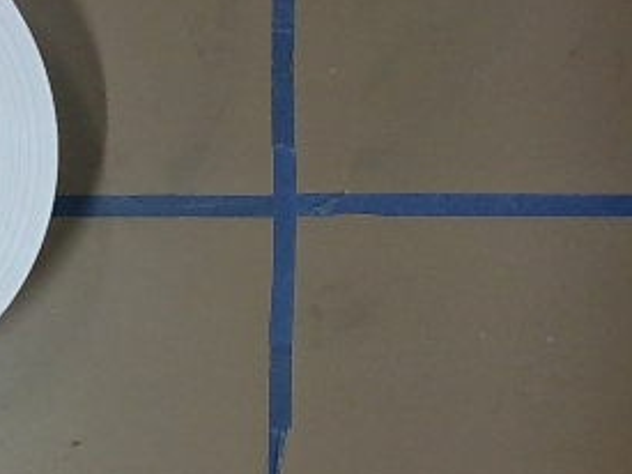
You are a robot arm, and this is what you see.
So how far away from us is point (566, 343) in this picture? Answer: Roughly 49.7 centimeters from the viewpoint.
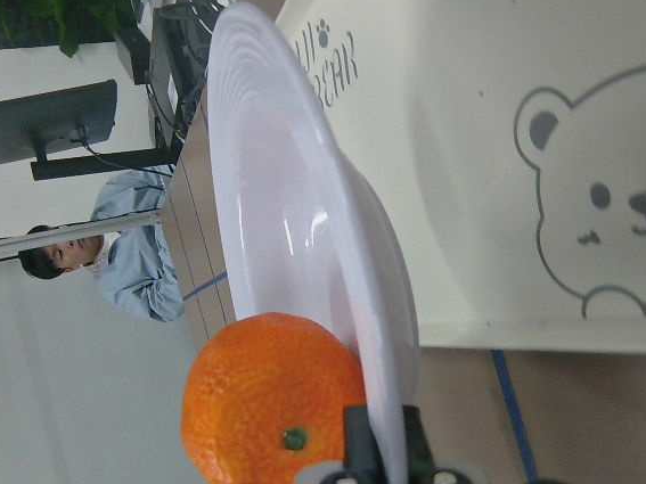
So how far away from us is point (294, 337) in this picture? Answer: Roughly 17.8 centimeters from the viewpoint.
